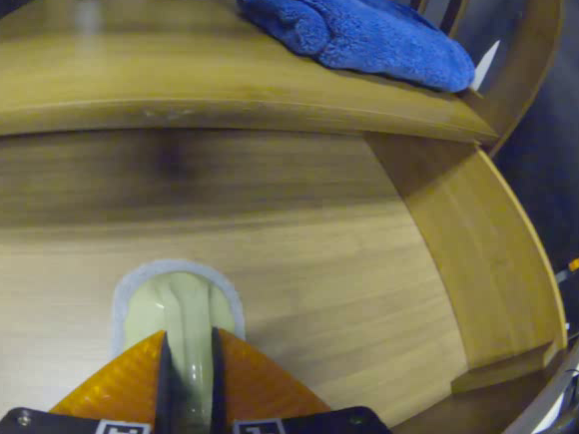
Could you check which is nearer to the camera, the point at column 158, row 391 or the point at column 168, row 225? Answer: The point at column 158, row 391
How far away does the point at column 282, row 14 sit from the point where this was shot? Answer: 6.7 inches
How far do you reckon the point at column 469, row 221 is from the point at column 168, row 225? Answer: 9.5 inches
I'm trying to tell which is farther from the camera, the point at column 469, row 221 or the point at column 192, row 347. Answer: The point at column 469, row 221
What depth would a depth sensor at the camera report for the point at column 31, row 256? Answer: 6.3 inches
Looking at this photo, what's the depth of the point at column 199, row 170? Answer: 10.2 inches
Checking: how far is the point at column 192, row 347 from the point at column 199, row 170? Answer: 6.9 inches
